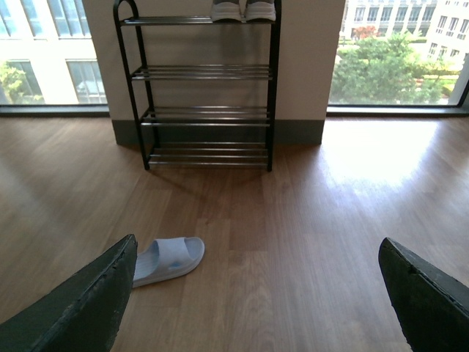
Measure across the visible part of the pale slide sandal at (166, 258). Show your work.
Physical size ≈ 10.2 cm
Edges: (162, 239), (171, 278)
Apparent size = √((171 − 162)² + (278 − 239)²) = 40 px
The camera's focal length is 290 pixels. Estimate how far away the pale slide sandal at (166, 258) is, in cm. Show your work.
Depth = focal length × physical size ÷ apparent size = 290 × 10.2 ÷ 40 = 74.0 cm
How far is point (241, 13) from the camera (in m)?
0.90
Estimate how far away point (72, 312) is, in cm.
6.5
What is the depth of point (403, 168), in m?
1.12
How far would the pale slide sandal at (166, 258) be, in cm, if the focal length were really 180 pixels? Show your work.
Depth = focal length × physical size ÷ apparent size = 180 × 10.2 ÷ 40 = 45.9 cm
